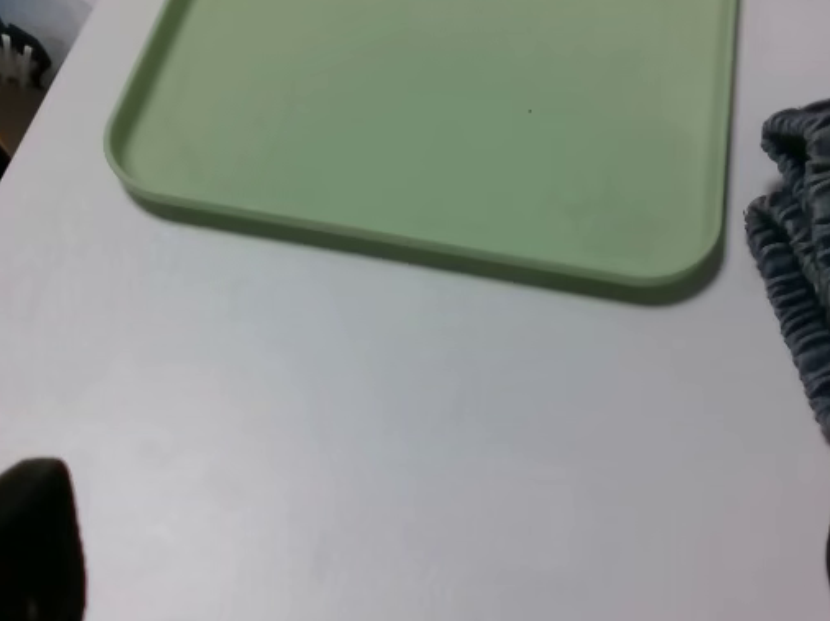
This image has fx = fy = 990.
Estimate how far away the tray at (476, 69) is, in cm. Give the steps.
Actual size: about 26.0 cm
Edges: (147, 47), (730, 84)
Size in the image = sqrt((730 - 147)^2 + (84 - 47)^2) = 584 px
Depth = focal length * actual size / size in the image = 990 * 26.0 / 584 = 44.1 cm
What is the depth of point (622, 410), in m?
0.368
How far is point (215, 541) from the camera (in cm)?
34.2
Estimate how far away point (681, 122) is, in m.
0.437
